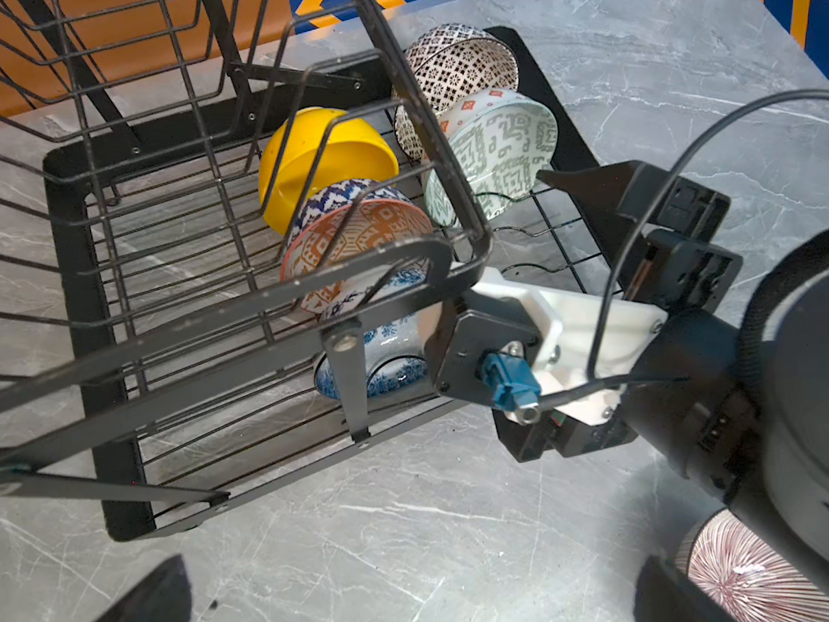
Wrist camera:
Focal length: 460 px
**Question:** hmm, the yellow bowl @ (357, 156)... left of my hand or right?
**Answer:** left

**Question:** What about the dish rack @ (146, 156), within 9 inches of the jaw tips? Answer yes or no.
**Answer:** No

**Question:** Is the gripper lined up with the blue-white floral bowl @ (393, 344) to within 2 inches? Answer yes or no.
**Answer:** No

**Question:** How far must the end effector move forward until its tips are level with the blue-white floral bowl @ (393, 344) (inches)? Number only.
**Answer:** 10.4

